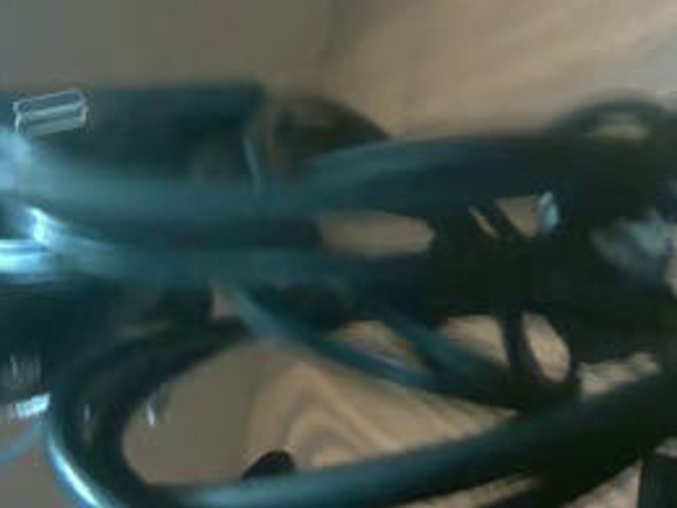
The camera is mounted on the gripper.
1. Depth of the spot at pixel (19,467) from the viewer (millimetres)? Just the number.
730
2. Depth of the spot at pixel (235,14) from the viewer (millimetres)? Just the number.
789
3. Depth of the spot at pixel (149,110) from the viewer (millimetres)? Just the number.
127
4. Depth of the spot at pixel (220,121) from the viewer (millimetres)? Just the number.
128
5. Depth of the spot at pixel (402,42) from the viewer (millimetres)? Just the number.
610
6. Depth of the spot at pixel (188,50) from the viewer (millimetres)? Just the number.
779
